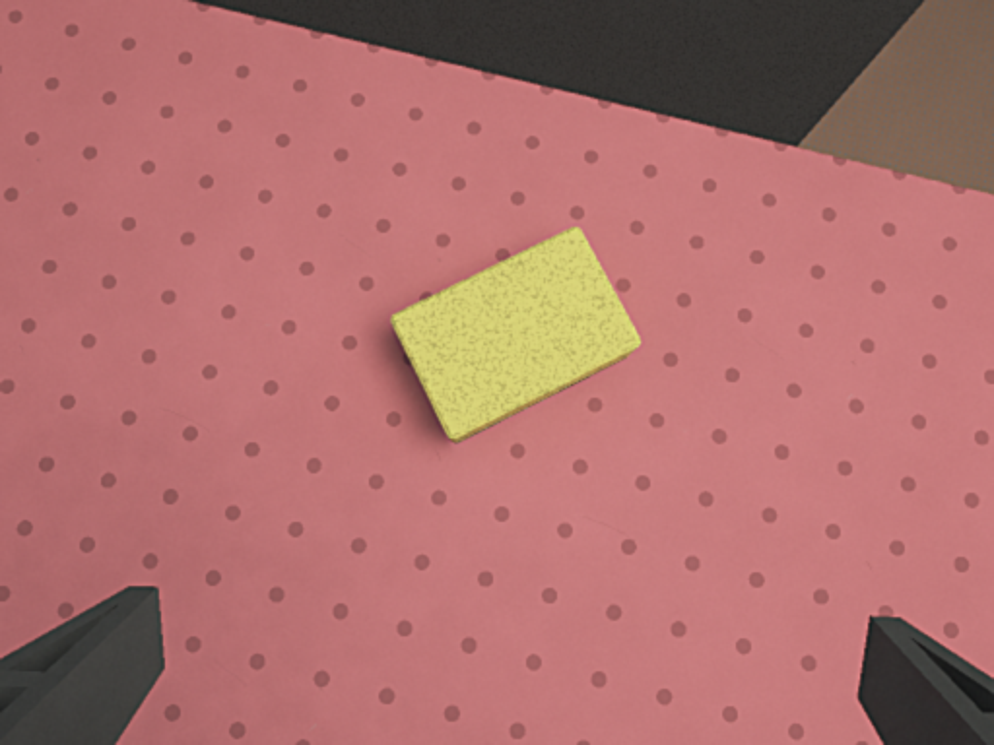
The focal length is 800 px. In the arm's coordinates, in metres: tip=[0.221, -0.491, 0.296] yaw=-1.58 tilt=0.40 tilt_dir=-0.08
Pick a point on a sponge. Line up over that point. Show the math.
Sponge: pixel (515, 334)
Where the gripper would land: (495, 539)
Error right in the picture ≈ 0.007 m
Error up in the picture ≈ 0.104 m
Picture right, in the arm's axes = (cos(yaw), sin(yaw)) = (cos(-1.58), sin(-1.58)) = (-0.009, -1.000)
Picture up, in the arm's axes = (-sin(yaw), cos(yaw)) = (1.000, -0.009)
Move = error right · picture right + error up · picture up = 0.007 · (-0.009, -1.000) + 0.104 · (1.000, -0.009) = (0.104, -0.008) m
Target = tip + move = (0.221, -0.491) + (0.104, -0.008) = (0.325, -0.499) m
Length of the move = √(0.104² + (-0.008)²) = 0.104 m
Lined up before the move (within 0.02 m)? 0.104 ≥ 0.02, so no
